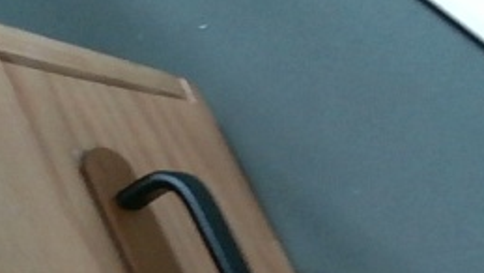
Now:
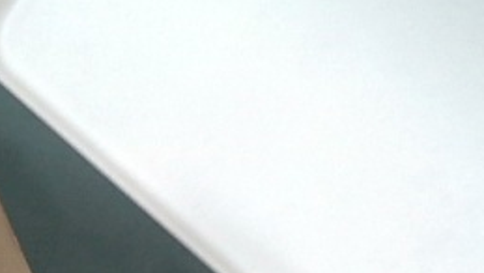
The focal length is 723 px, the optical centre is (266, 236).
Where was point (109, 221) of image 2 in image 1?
[407, 39]
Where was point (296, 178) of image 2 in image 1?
out of view
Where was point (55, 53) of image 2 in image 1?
out of view
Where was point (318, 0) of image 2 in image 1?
out of view
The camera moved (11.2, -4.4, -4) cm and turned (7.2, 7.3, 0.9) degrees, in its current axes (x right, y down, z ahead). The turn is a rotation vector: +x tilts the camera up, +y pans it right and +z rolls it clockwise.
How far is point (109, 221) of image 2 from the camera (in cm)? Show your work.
Match in image 1: (407, 39)
Lens distortion: small
With the camera's turn undone = (407, 39) rotated by (-7.2, -7.3, -0.9) degrees = (308, 135)
Parallax in x = 308 - 109 = 199 px
Pixels from centre = 308 - 266 = 42 px
Depth = (focal length * move right - pixels from centre * move ahead) / parallax = (723 * 11.2 - 42 * (-4)) / 199 = (8097.6 - (-168)) / 199 = 8265.6 / 199 = 41.5 cm
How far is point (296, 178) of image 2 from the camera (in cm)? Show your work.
Match in image 1: out of view, so can't triangulate
Depth ≈ 38.3 cm
